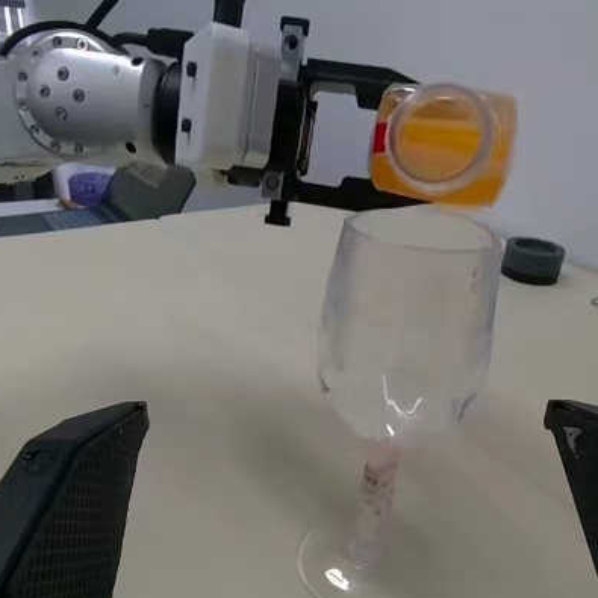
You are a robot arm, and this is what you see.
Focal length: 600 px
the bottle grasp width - 2.1 in
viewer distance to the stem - 10.3 in
